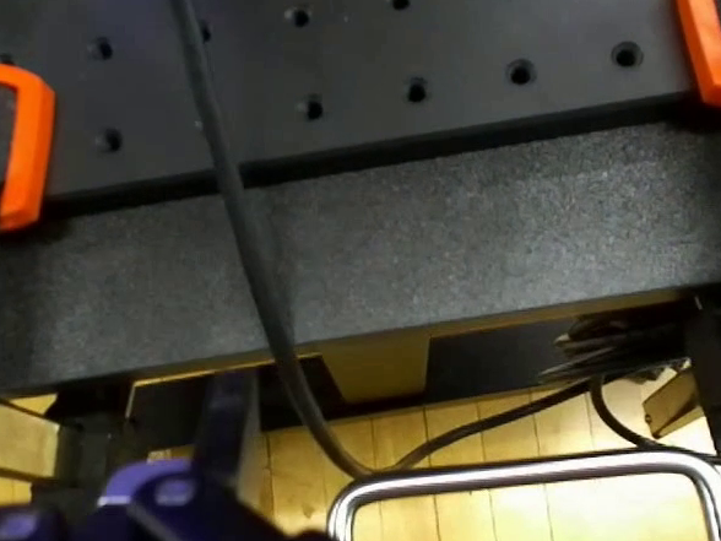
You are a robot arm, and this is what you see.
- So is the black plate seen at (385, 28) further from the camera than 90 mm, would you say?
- yes
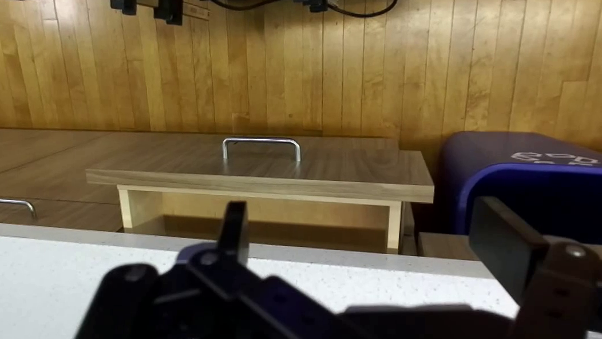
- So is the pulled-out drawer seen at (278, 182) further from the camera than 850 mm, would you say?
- no
